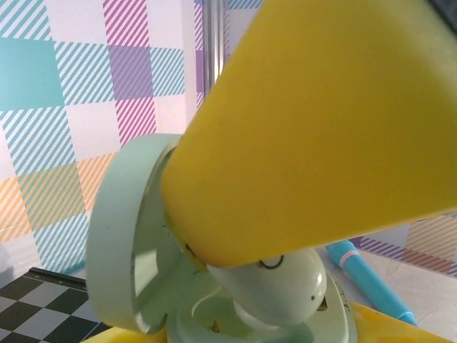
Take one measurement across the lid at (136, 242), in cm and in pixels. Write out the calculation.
True size ≈ 3.3 cm
Opposite edges: (124, 147), (149, 332)
Size in pixels = √((149 − 124)² + (332 − 147)²) = 187 px
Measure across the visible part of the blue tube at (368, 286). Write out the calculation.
True size ≈ 3.2 cm
Opposite edges: (363, 292), (379, 278)
Size in pixels = √((379 − 363)² + (292 − 278)²) = 21 px
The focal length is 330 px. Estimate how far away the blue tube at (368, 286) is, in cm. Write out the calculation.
Distance = focal length × true size ÷ size in pixels = 330 × 3.2 ÷ 21 = 50.3 cm
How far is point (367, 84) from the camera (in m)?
0.028
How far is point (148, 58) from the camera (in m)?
0.601
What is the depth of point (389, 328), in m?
0.070
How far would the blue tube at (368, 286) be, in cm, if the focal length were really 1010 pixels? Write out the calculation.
Distance = focal length × true size ÷ size in pixels = 1010 × 3.2 ÷ 21 = 153.9 cm
